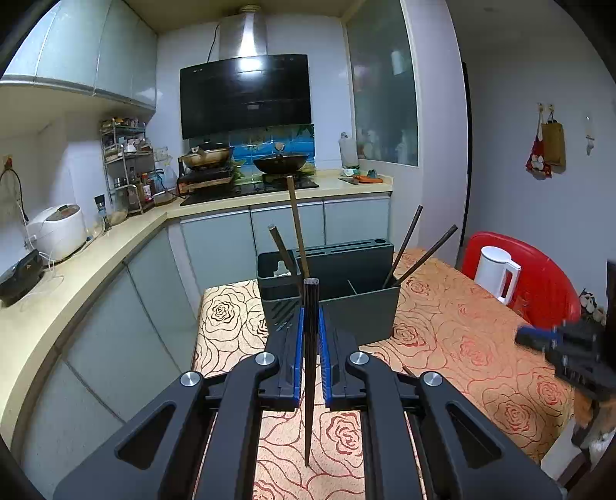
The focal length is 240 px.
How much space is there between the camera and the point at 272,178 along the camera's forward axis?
135.5cm

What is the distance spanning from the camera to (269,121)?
1.327 meters

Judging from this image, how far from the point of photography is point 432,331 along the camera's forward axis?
0.389 metres

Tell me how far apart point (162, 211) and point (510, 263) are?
5.054 feet

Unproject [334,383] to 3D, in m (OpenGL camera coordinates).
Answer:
(0.009, -0.042, -0.070)

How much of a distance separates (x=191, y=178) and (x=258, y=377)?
1.289 metres

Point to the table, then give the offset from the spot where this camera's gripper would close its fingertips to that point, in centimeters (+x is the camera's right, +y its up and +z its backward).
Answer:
(462,345), offset (28.1, -13.0, -21.1)

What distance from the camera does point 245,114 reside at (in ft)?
4.174

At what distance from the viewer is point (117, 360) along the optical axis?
0.475 meters

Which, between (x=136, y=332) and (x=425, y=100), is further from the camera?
(x=425, y=100)

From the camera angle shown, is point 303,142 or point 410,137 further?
point 303,142

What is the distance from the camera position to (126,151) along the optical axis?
0.945 metres

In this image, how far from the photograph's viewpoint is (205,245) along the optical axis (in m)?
1.138

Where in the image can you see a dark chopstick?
[308,403]

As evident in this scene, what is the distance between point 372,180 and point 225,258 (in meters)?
0.898

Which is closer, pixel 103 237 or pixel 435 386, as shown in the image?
pixel 435 386

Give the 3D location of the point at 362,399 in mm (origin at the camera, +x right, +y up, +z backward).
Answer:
(17, -46, -64)

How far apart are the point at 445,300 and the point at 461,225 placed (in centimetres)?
83.8

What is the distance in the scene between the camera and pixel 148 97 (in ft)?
3.401
